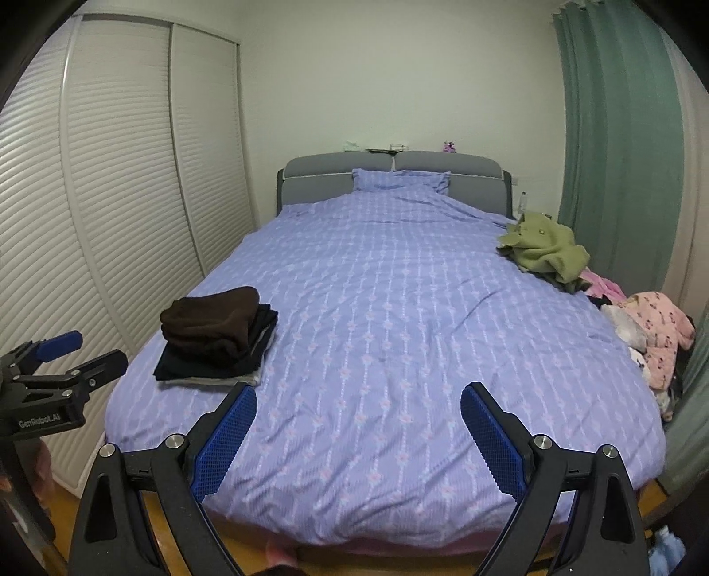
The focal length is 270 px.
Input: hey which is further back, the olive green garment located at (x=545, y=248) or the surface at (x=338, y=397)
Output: The olive green garment located at (x=545, y=248)
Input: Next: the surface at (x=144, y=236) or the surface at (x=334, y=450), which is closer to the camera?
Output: The surface at (x=334, y=450)
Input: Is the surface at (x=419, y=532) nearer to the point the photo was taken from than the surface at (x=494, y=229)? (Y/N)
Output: Y
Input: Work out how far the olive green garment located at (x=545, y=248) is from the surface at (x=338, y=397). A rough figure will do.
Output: 103 centimetres
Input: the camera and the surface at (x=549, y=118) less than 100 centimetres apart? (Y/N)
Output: N
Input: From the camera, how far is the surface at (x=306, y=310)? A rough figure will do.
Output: 86 centimetres
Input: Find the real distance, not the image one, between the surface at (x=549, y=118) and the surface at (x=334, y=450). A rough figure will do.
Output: 274 centimetres
